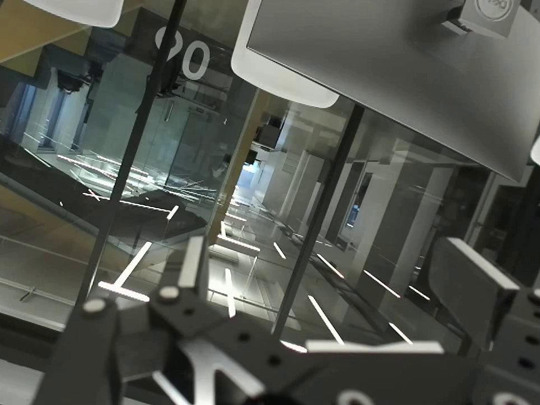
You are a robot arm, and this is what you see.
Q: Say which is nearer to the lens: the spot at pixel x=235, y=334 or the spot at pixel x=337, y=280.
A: The spot at pixel x=235, y=334.
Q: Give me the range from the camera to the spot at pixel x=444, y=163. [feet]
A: Roughly 15.9 feet.
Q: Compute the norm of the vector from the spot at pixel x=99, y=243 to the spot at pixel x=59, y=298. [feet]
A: Roughly 8.9 feet.
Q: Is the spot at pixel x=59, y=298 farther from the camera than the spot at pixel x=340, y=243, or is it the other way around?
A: The spot at pixel x=340, y=243.
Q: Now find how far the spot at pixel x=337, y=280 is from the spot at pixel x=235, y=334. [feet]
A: Roughly 19.5 feet.
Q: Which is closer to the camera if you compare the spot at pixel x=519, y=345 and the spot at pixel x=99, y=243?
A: The spot at pixel x=519, y=345.
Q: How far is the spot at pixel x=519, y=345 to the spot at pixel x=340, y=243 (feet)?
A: Roughly 20.0 feet.
